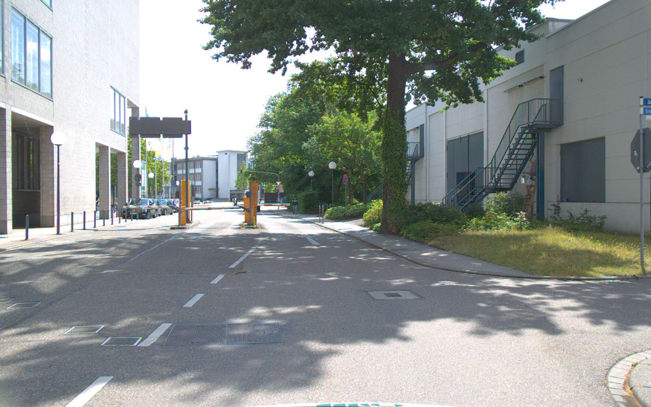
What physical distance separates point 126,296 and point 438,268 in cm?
636

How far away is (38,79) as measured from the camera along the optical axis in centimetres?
2518

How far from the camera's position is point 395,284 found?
31.0 ft

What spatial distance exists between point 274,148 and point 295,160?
307 cm

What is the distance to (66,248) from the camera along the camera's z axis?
16301mm

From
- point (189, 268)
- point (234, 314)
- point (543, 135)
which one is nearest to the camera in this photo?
point (234, 314)

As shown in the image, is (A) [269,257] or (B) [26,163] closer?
(A) [269,257]

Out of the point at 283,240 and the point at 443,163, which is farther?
the point at 443,163

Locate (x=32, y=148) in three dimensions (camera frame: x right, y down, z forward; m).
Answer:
(-17.57, -2.92, 32.25)

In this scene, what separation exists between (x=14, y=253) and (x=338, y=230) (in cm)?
1302

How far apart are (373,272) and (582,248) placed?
232 inches

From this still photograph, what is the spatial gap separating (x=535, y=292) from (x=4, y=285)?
8.99m

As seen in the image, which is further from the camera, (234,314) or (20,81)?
(20,81)

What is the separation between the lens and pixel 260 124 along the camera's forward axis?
7294 centimetres

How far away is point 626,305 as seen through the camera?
772cm

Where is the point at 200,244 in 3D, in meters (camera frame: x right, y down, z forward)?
(-3.99, 1.30, 16.78)

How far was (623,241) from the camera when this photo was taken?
14.0 metres

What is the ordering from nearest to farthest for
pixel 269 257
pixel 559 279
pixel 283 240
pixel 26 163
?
pixel 559 279 < pixel 269 257 < pixel 283 240 < pixel 26 163

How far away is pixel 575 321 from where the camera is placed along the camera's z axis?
6795 millimetres

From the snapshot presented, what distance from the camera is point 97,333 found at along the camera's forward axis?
19.8 feet

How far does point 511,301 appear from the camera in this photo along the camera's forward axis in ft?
26.4

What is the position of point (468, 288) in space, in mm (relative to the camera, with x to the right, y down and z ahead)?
(2281, 1389, 9089)

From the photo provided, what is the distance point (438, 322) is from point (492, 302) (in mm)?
1496
